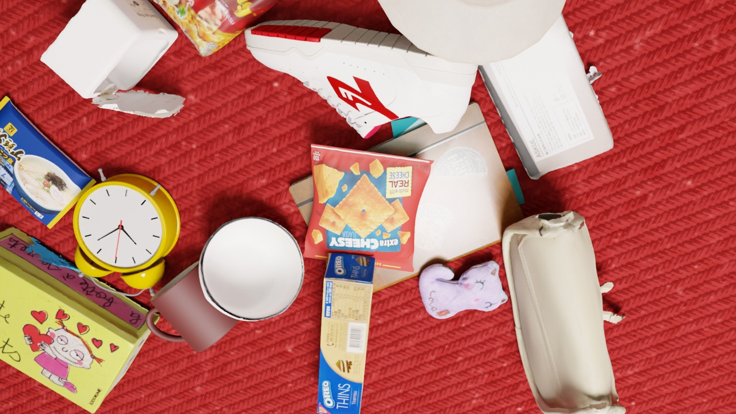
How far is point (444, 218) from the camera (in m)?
0.602
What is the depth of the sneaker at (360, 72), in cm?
54.1
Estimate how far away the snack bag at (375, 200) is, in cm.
58.5
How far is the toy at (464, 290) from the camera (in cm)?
62.4
